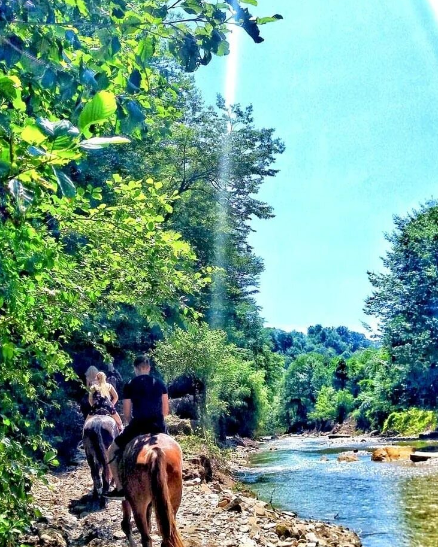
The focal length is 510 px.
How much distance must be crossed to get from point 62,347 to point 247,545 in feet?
32.4

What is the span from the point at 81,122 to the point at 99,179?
16.9 meters

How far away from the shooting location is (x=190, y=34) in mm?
2538

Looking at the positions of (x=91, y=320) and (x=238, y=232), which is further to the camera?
(x=238, y=232)

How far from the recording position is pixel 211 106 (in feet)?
91.9

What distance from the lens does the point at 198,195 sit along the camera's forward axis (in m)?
26.1

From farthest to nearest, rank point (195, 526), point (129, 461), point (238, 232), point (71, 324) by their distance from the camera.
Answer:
1. point (238, 232)
2. point (195, 526)
3. point (129, 461)
4. point (71, 324)

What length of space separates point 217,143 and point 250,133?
2.78 meters

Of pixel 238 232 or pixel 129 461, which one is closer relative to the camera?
pixel 129 461

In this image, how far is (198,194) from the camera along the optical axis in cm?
2629

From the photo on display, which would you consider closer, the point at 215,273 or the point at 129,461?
the point at 129,461

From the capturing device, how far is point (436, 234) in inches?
1247

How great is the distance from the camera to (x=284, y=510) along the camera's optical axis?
37.3 feet

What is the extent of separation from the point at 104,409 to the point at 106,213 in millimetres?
6510

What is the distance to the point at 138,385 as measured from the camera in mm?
6098

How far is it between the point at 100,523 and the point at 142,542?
3102 mm

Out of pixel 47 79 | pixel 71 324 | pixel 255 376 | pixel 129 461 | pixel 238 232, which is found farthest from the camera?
pixel 255 376

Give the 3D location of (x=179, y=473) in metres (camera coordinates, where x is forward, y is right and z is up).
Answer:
(5.44, -0.43, -2.15)

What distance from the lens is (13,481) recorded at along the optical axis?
296cm

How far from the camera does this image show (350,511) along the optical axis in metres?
11.3

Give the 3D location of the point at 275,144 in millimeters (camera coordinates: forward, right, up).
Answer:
(29350, 3196, 7243)

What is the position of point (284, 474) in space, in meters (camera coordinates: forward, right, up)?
(20.04, 2.59, -7.97)

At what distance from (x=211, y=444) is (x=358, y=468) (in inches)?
239
